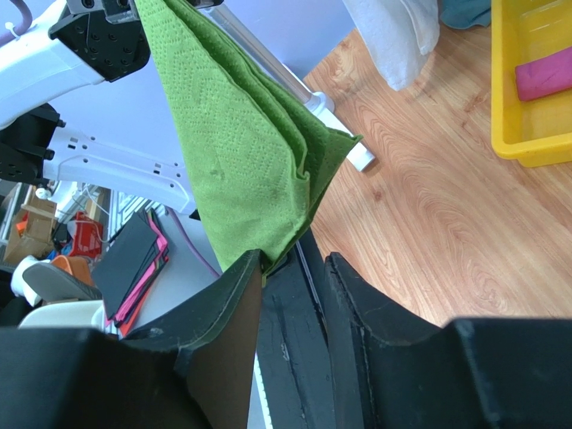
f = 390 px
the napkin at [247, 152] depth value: 15 cm
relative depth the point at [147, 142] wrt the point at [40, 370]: 84 cm
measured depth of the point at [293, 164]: 14 cm
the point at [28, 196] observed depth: 359 cm
